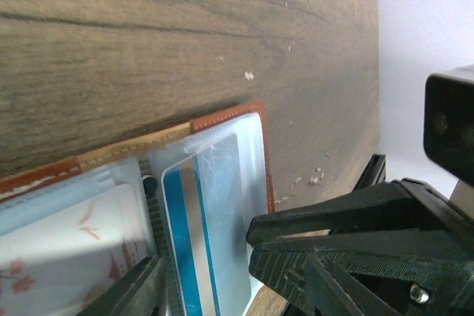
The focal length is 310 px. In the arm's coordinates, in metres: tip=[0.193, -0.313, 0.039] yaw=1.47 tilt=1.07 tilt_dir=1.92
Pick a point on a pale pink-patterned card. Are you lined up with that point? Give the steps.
Pale pink-patterned card: pixel (51, 242)
Going straight down, the gripper lands at: (185, 261)
Error right in the picture ≈ -0.043 m
Error up in the picture ≈ 0.018 m
Picture right, in the arm's axes = (cos(yaw), sin(yaw)) = (cos(1.47), sin(1.47)) = (0.101, 0.995)
Picture up, in the arm's axes = (-sin(yaw), cos(yaw)) = (-0.995, 0.101)
Move = error right × picture right + error up × picture up = -0.043 × (0.101, 0.995) + 0.018 × (-0.995, 0.101) = (-0.022, -0.041) m
Target = tip + move = (0.193, -0.313) + (-0.022, -0.041) = (0.171, -0.354) m
Length of the move = √((-0.022)² + (-0.041)²) = 0.047 m
Lined up (within 0.02 m)? 0.047 ≥ 0.02, so no
